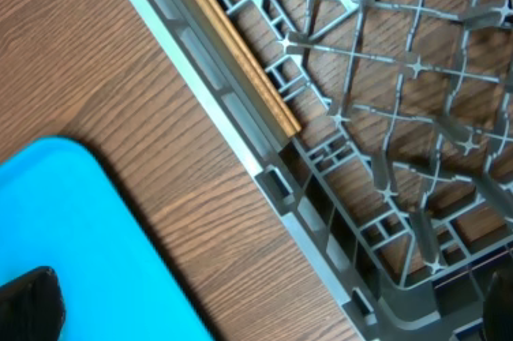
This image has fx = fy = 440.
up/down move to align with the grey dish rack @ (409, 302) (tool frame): 18.1cm down
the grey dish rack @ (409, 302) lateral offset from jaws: 10.2cm right
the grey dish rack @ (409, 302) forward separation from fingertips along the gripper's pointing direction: 17.4cm
